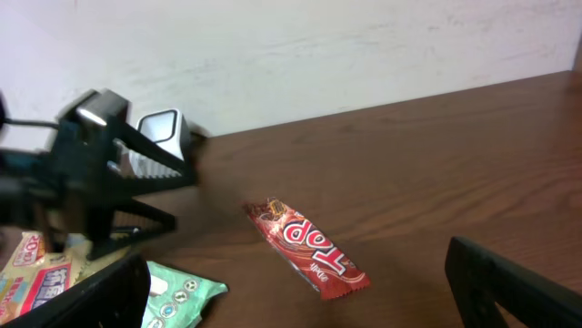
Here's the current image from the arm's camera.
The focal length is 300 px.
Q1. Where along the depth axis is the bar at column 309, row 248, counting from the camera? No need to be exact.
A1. Its depth is about 29 cm.

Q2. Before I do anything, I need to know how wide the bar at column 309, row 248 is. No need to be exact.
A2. I'd estimate 4 cm.

